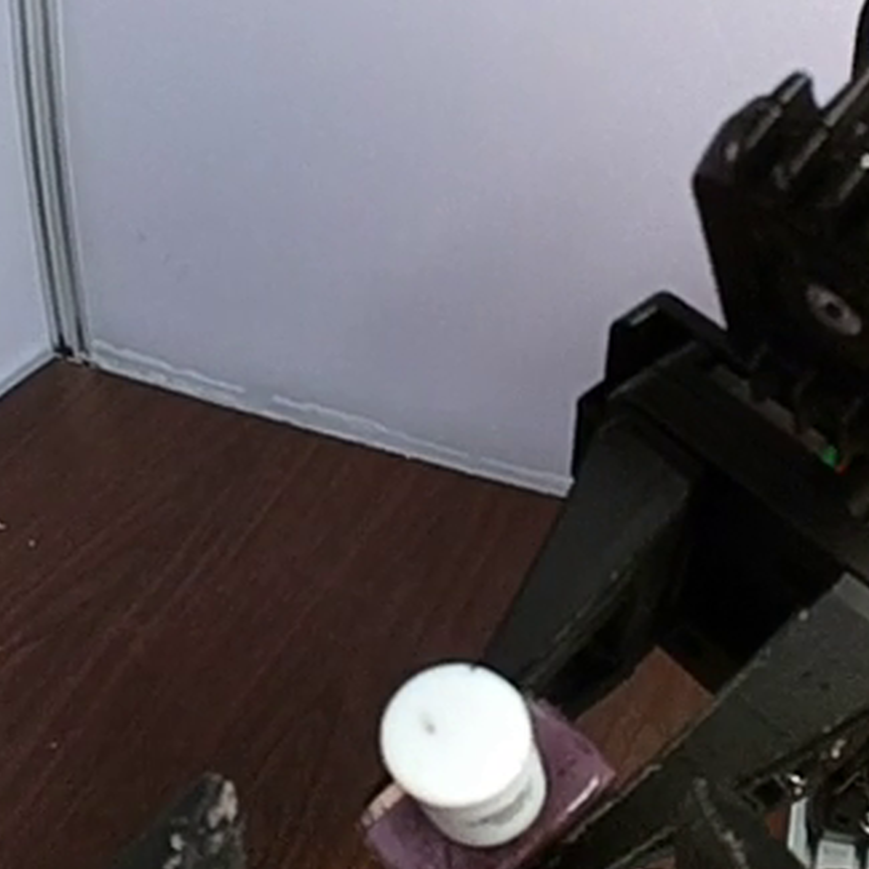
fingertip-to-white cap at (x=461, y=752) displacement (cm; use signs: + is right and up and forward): [0.0, 1.4, 0.0]
